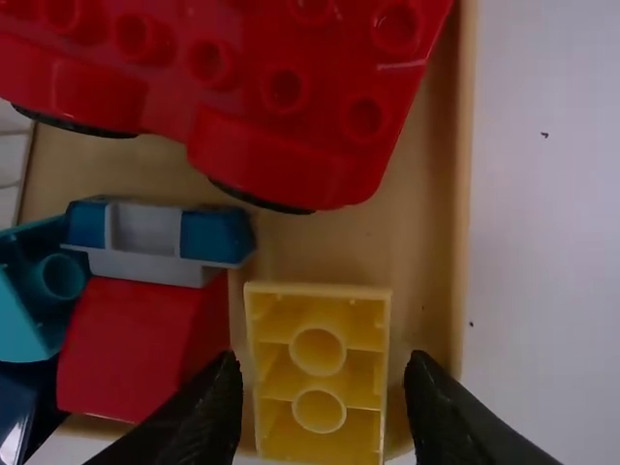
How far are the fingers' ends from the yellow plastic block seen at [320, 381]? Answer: Close to 6 mm.
